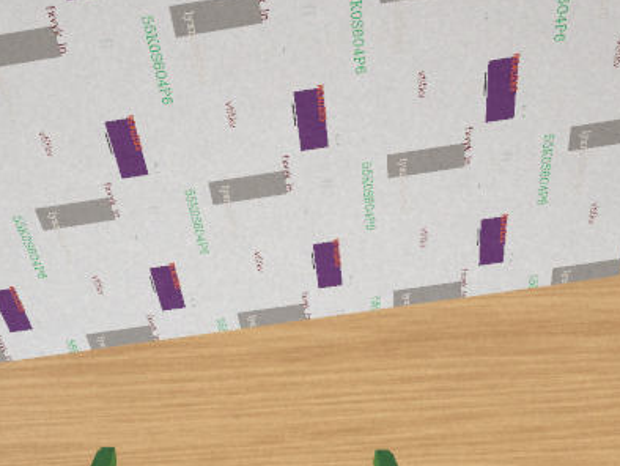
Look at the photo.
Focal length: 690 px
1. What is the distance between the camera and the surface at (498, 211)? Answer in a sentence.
The estimated depth of the surface at (498, 211) from the camera is 0.291 m.
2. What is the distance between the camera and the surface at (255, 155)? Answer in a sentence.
The estimated depth of the surface at (255, 155) from the camera is 0.262 m.
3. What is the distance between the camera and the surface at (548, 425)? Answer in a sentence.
The estimated depth of the surface at (548, 425) from the camera is 0.379 m.
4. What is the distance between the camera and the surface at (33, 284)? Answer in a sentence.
The estimated depth of the surface at (33, 284) from the camera is 0.287 m.
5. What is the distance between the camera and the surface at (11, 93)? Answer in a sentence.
The estimated depth of the surface at (11, 93) from the camera is 0.236 m.
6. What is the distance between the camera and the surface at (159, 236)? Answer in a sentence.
The estimated depth of the surface at (159, 236) from the camera is 0.279 m.
